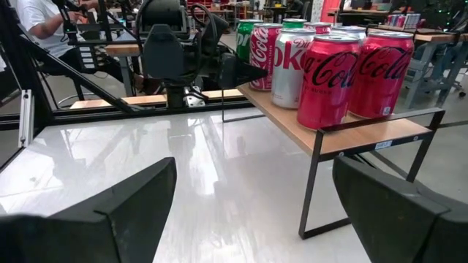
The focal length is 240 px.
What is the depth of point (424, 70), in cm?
280.5
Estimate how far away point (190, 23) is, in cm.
42.3
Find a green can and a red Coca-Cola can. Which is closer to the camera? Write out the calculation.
Green can: pixel (246, 23), depth ≈ 51.8 cm
Red Coca-Cola can: pixel (265, 32), depth ≈ 42.8 cm
Comparison: 42.8 < 51.8
Closer: red Coca-Cola can
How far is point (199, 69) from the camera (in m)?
0.406
